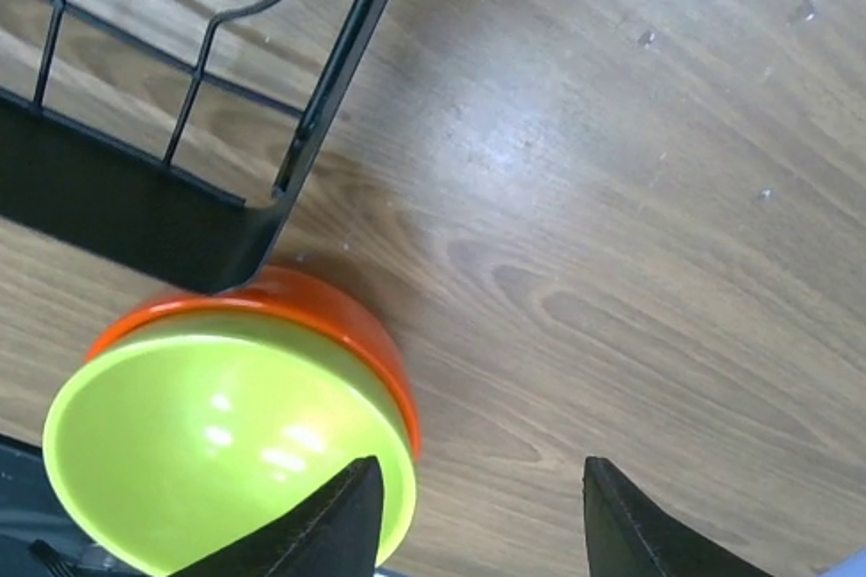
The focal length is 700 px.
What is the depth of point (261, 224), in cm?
20.6
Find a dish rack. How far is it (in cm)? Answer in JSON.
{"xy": [16, 158], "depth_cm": 18.1}
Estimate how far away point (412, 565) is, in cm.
38.1
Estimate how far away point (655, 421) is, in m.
0.317
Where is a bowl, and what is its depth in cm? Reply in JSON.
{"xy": [187, 437], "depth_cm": 24.7}
